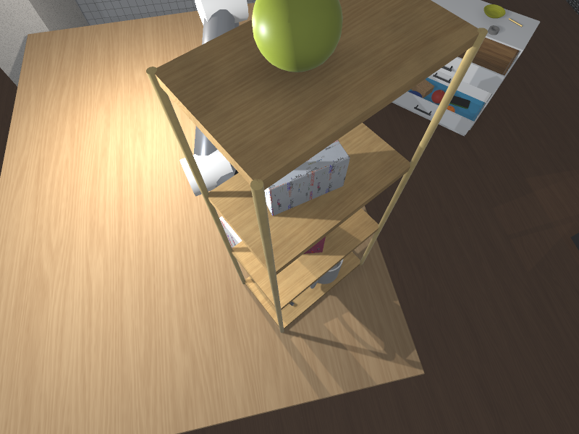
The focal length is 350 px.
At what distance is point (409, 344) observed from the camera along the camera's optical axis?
0.896 metres

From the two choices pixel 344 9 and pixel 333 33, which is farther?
pixel 344 9

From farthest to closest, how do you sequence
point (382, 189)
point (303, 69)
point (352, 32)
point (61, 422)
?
1. point (61, 422)
2. point (382, 189)
3. point (352, 32)
4. point (303, 69)

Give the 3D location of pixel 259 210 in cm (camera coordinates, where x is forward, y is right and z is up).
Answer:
(30.4, -2.6, 0.6)

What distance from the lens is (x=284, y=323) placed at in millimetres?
908

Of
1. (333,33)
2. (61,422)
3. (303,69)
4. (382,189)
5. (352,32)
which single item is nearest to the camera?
(333,33)

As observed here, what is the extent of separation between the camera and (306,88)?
32.3 centimetres

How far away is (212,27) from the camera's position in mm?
880

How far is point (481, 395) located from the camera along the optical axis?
159.4 cm

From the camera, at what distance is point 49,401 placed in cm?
84.5

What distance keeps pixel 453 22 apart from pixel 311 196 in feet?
0.900

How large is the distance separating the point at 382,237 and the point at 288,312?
3.823ft

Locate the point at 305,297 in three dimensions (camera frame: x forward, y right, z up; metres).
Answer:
(0.938, 0.044, -0.217)

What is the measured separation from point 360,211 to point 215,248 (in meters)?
0.454

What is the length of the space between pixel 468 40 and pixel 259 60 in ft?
0.695

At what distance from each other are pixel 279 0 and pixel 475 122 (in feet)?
8.019

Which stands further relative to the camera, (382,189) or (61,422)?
(61,422)

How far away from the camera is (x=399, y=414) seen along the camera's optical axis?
1563 mm

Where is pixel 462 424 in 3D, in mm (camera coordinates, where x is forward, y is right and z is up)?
(1542, 762, -919)

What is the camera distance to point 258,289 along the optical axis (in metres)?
0.949

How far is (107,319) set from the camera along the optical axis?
93.2cm

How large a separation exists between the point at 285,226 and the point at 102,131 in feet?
3.319
